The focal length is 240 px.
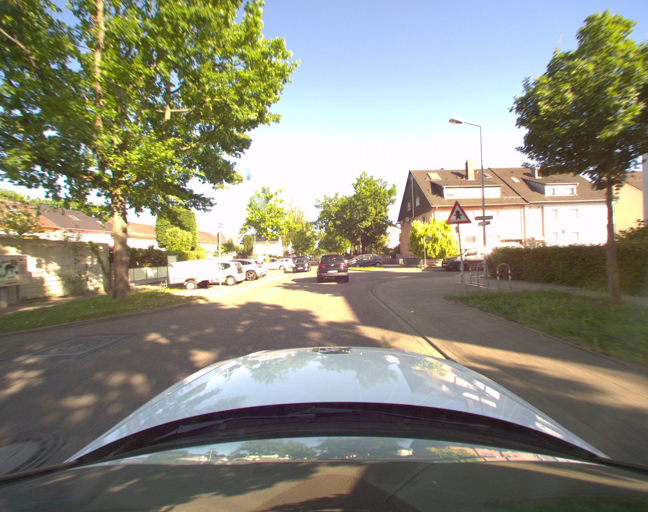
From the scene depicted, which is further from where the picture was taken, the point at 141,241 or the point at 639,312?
the point at 141,241

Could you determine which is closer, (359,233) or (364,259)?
(364,259)

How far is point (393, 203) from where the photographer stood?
4212 centimetres

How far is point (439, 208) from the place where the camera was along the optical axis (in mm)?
28005

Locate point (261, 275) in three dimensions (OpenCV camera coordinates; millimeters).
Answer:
(-5013, 1528, 18046)

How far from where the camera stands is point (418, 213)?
104 feet

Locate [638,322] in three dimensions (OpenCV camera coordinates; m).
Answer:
(5.47, 1.17, 4.28)

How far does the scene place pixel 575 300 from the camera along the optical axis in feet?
19.7

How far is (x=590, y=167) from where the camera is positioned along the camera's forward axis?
5391mm

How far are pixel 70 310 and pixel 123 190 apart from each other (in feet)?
13.3

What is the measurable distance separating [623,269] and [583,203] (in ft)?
100

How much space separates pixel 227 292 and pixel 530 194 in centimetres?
3470

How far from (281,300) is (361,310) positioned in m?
3.06

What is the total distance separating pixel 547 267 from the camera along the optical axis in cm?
980

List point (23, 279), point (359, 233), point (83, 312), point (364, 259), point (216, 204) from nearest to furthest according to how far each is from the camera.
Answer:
point (83, 312) → point (23, 279) → point (216, 204) → point (364, 259) → point (359, 233)

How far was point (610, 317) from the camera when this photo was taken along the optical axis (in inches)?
178

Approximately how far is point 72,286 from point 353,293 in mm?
12728

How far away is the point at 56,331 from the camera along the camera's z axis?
573 cm

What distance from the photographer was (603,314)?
472cm

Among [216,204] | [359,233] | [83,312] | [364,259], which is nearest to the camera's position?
[83,312]

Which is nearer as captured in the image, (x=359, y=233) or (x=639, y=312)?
(x=639, y=312)

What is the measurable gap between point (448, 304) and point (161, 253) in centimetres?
1753

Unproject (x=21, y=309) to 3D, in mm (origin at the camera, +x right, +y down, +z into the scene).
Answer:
(-9845, 1746, 7770)
